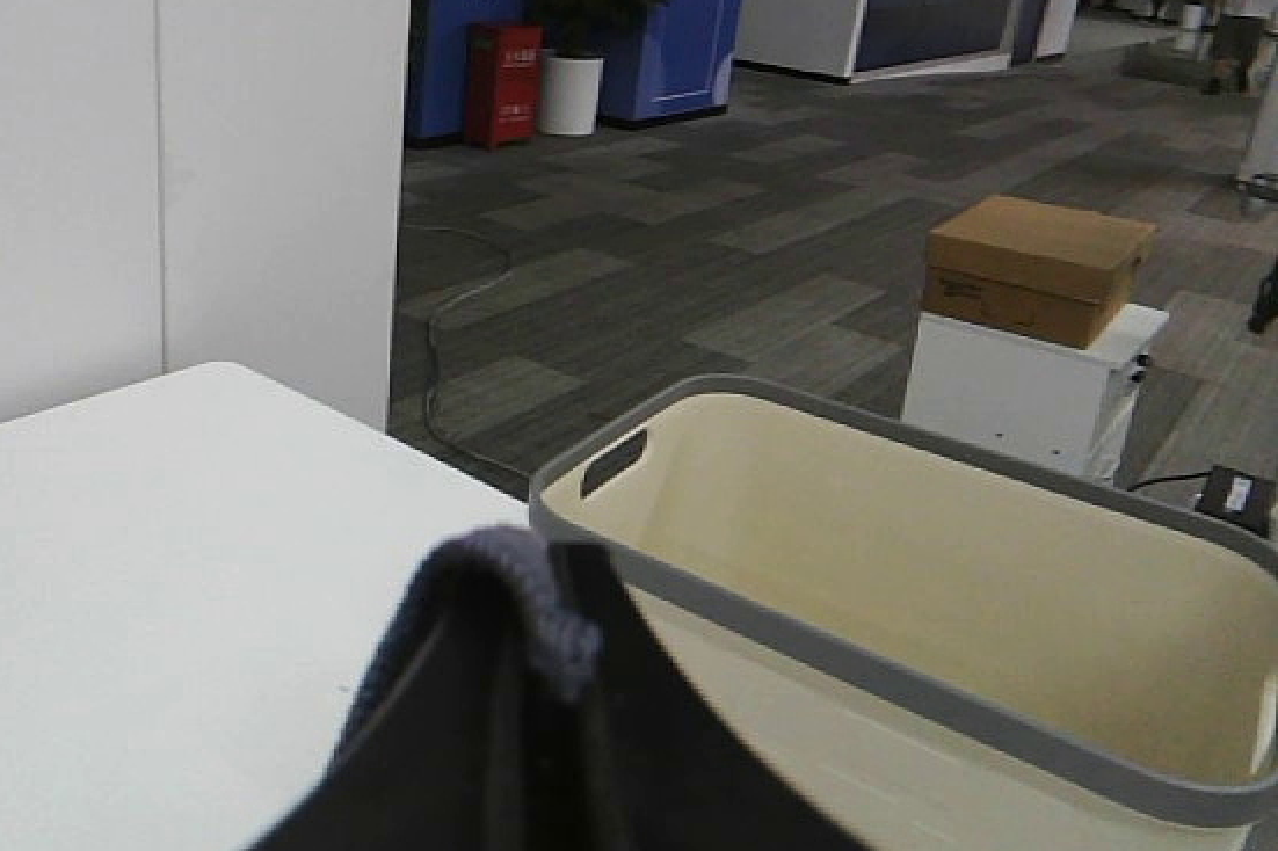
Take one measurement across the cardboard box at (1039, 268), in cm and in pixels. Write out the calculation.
Actual size ≈ 35.1 cm
Edge pixels: (929, 243), (1130, 290)
Apparent size = √((1130 - 929)² + (290 - 243)²) = 206 px
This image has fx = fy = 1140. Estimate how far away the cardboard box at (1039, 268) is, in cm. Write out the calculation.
Depth = focal length · actual size / apparent size = 1140 · 35.1 / 206 = 194.2 cm
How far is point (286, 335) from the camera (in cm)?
140.0
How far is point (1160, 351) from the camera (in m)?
3.614
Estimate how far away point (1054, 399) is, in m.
2.008
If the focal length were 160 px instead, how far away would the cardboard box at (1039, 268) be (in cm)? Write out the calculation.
Depth = focal length · actual size / apparent size = 160 · 35.1 / 206 = 27.3 cm
